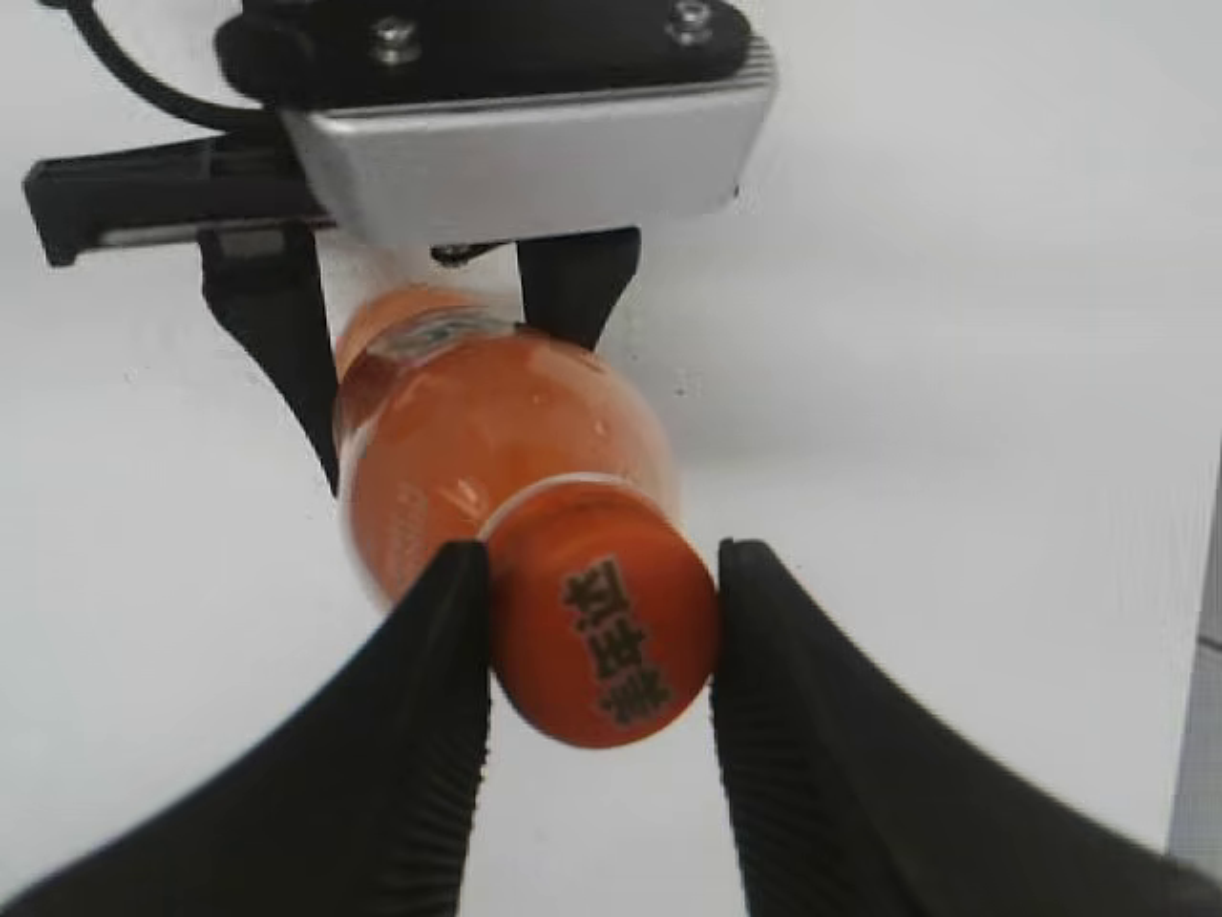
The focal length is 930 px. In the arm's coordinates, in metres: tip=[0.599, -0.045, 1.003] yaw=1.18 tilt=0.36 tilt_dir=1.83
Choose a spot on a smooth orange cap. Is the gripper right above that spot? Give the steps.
Smooth orange cap: pixel (610, 642)
Where the gripper would land: (606, 620)
Gap right in the image ≈ -0.003 m
Gap up in the image ≈ 0.002 m
Image right, in the arm's axes = (cos(yaw), sin(yaw)) = (cos(1.18), sin(1.18)) = (0.381, 0.925)
Image up, in the arm's axes = (-sin(yaw), cos(yaw)) = (-0.925, 0.381)
Move = gap right * image right + gap up * image up = -0.003 * (0.381, 0.925) + 0.002 * (-0.925, 0.381) = (-0.003, -0.002) m
Target = tip + move = (0.599, -0.045) + (-0.003, -0.002) = (0.596, -0.047) m
Length of the move = sqrt((-0.003)^2 + (-0.002)^2) = 0.004 m
Lined up (within 0.02 m)? 0.004 < 0.02, so yes
